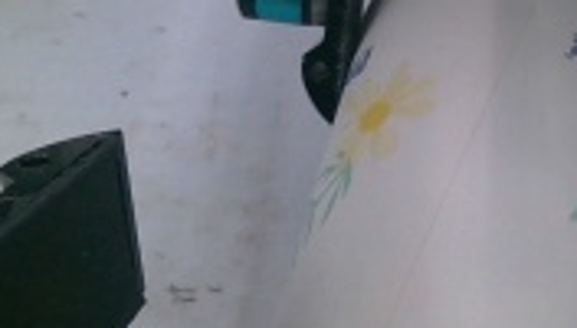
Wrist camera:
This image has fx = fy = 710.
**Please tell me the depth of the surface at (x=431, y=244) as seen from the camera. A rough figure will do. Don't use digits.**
three inches

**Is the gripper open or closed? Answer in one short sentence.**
The gripper is open.

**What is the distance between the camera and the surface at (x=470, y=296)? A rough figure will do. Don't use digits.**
three inches

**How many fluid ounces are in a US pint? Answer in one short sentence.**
There are 16 fluid ounces in a US pint.

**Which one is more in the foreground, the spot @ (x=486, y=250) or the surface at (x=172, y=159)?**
the spot @ (x=486, y=250)

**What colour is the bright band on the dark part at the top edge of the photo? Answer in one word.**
Teal

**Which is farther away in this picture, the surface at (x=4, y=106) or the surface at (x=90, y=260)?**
the surface at (x=4, y=106)

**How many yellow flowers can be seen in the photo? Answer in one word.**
One

